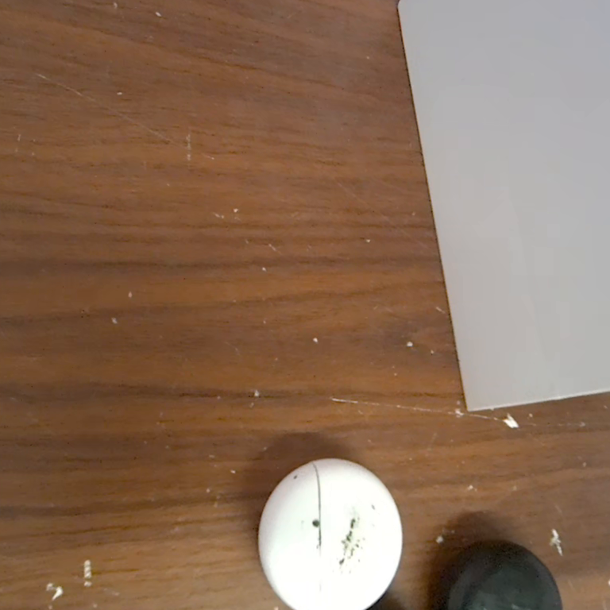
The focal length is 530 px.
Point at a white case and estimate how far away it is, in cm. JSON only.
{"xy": [330, 539], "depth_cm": 17.3}
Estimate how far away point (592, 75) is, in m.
0.142
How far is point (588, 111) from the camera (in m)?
0.145
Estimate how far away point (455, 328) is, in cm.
21.7
